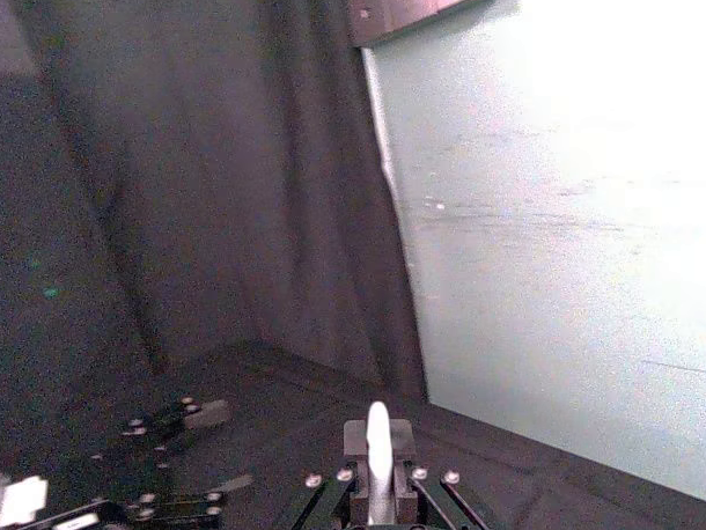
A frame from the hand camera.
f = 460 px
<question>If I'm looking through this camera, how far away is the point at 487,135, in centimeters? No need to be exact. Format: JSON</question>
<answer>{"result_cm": 71}</answer>
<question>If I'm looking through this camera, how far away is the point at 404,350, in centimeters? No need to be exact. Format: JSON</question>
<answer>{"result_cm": 91}</answer>
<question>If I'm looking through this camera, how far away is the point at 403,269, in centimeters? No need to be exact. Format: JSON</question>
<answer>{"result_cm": 88}</answer>
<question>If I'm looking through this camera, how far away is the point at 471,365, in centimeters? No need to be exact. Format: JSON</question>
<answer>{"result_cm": 88}</answer>
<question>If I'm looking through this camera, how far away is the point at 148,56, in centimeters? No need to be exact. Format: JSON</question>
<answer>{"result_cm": 68}</answer>
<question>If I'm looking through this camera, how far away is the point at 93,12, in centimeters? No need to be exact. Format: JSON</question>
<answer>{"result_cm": 64}</answer>
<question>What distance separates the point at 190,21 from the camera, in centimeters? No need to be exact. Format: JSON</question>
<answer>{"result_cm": 70}</answer>
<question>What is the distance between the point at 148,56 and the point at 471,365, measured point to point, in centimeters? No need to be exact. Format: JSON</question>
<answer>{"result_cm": 77}</answer>
